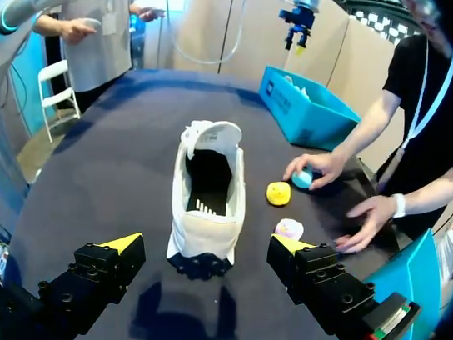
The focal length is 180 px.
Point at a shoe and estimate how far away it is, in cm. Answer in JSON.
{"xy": [209, 187], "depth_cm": 26.0}
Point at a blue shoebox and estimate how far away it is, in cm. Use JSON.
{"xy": [318, 122], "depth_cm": 40.1}
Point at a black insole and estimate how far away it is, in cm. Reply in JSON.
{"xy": [207, 168], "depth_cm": 26.9}
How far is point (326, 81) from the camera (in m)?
1.61
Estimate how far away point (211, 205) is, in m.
0.24
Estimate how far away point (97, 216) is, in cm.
24.4
